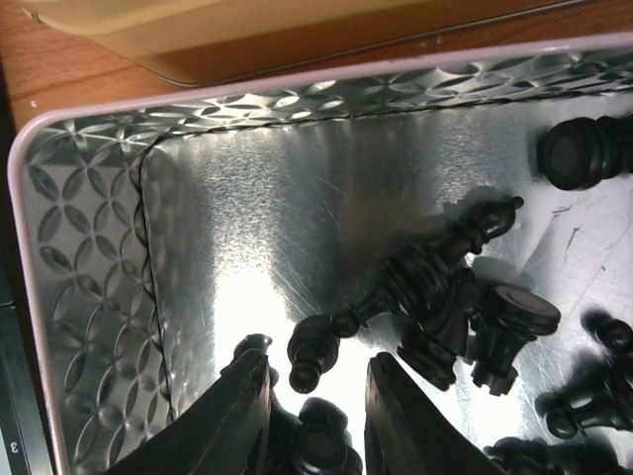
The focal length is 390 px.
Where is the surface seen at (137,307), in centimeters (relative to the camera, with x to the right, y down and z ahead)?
(-5.4, 2.2, 11.7)

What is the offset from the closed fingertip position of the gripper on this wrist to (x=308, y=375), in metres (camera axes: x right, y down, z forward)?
(-0.004, 0.005, 0.009)

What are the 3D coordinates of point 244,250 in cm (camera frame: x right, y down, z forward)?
(-2.2, 0.5, 12.1)

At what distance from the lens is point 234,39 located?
0.088 m

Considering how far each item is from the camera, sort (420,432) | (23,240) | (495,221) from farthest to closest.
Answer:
(495,221) → (23,240) → (420,432)

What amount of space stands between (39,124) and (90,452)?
7.6cm

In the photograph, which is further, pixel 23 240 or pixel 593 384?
pixel 593 384

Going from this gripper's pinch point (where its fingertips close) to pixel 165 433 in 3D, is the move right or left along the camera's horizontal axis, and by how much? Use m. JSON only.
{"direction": "left", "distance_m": 0.023}

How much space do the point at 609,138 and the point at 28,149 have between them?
4.96 inches

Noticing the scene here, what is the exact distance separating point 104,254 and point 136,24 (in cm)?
5.9

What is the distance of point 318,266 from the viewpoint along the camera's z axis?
4.66 inches

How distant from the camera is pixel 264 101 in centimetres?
8.0

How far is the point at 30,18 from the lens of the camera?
0.122 metres

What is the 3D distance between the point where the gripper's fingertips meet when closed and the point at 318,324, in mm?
23

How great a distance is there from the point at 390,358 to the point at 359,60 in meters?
0.081

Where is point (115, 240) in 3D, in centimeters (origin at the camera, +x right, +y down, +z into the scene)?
(-5.7, 0.2, 10.9)

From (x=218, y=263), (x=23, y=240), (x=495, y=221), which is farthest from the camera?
(x=218, y=263)

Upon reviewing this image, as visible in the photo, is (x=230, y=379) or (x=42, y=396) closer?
(x=230, y=379)

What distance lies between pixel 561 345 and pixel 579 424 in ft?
0.069

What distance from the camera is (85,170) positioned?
9.5 centimetres

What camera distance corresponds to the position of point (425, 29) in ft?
0.338

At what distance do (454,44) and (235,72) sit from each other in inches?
2.45

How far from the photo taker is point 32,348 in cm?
12.6

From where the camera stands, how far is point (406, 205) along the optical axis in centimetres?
11.2

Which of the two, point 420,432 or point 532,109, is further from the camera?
point 532,109

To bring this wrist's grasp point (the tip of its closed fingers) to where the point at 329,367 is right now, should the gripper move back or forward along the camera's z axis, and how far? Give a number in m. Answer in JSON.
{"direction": "forward", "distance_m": 0.020}

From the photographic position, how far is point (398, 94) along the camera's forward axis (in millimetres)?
85
